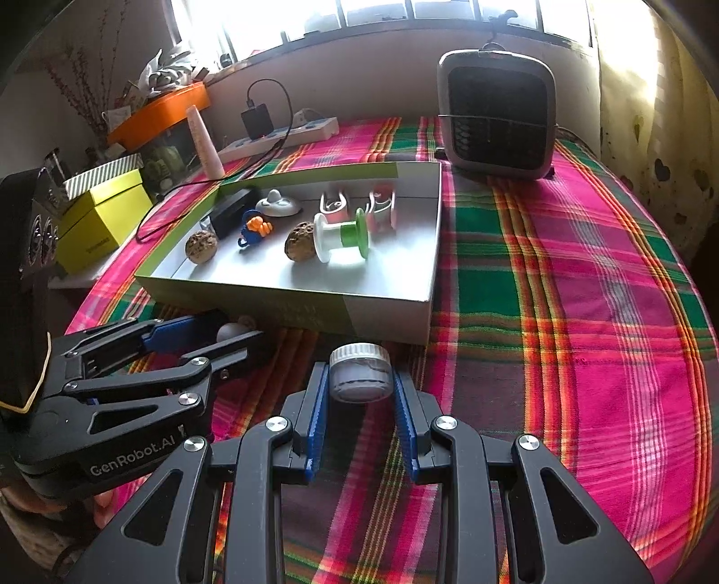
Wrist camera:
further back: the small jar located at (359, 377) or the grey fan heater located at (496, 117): grey fan heater
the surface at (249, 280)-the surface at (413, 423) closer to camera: surface at (413, 423)
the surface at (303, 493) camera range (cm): 10.0
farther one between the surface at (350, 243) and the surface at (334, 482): surface at (350, 243)
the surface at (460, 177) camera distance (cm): 24.2
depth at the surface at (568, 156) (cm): 26.9
